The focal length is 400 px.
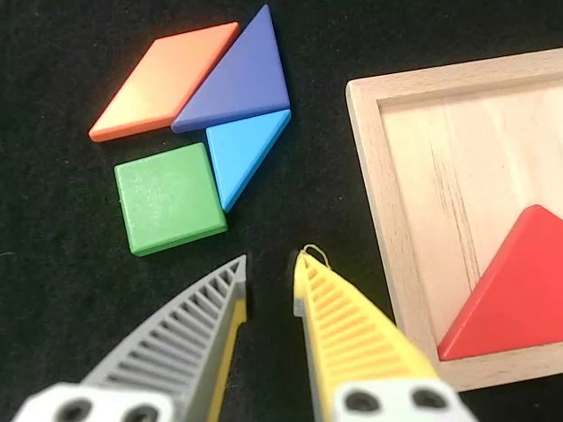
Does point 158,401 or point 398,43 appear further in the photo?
point 398,43

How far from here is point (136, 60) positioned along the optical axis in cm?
16.7

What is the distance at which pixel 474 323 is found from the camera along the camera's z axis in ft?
0.47

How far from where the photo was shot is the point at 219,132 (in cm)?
15.2

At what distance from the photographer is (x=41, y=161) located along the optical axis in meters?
0.16

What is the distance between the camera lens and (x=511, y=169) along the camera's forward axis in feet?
0.53

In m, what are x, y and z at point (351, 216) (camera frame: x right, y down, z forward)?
(0.027, 0.002, 0.156)

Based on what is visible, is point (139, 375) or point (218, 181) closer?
point (139, 375)

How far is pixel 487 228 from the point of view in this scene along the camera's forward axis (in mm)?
155

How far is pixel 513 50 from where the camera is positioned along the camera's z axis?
0.17 m

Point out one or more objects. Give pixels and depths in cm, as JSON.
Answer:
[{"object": "green square", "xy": [169, 198], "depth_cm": 14.4}, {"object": "dark blue triangle", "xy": [239, 77], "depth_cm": 15.7}, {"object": "light blue triangle", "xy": [243, 151], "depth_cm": 15.0}, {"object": "orange parallelogram", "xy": [161, 78], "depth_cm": 15.7}]

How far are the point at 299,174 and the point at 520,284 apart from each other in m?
0.09

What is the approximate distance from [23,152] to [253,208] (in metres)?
0.09

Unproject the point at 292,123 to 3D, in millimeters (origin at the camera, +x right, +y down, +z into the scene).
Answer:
(4, -35, 163)

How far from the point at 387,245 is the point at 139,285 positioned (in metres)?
0.09

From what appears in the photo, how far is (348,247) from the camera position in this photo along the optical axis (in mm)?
153

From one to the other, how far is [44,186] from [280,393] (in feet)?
0.38
